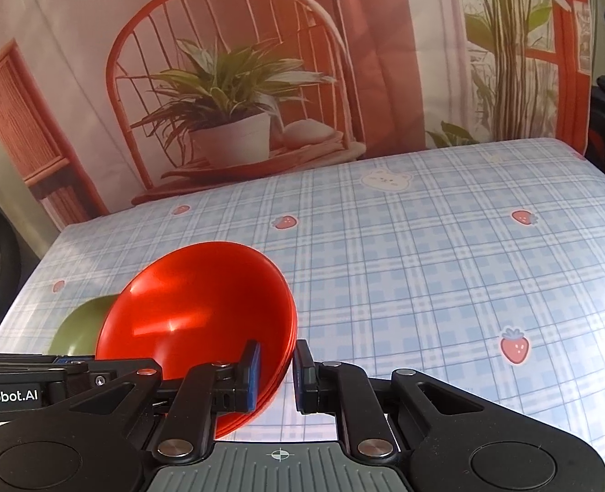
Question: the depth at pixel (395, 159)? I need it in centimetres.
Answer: 45.9

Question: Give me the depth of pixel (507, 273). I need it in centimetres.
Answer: 26.6

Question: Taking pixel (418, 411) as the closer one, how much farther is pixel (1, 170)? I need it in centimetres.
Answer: 87.7

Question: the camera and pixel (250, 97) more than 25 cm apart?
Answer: yes

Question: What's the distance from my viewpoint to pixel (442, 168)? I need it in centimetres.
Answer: 41.5

